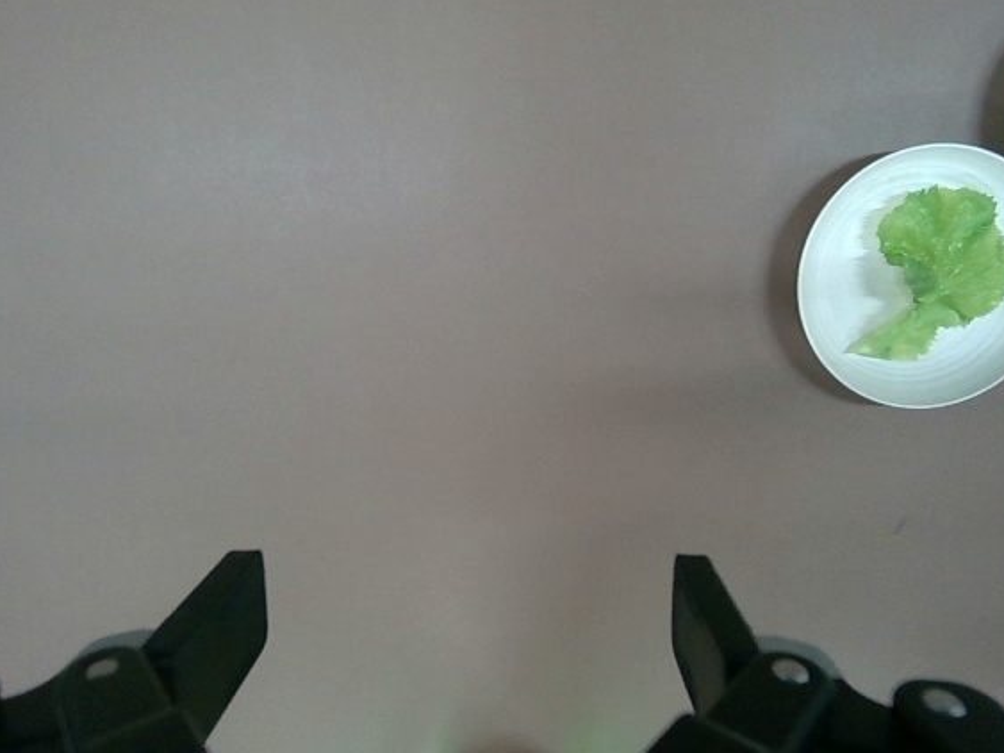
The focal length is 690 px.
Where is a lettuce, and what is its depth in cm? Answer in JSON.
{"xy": [942, 261], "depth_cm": 59.2}
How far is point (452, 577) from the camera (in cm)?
66.5
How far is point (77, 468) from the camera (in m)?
0.653
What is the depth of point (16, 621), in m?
0.680
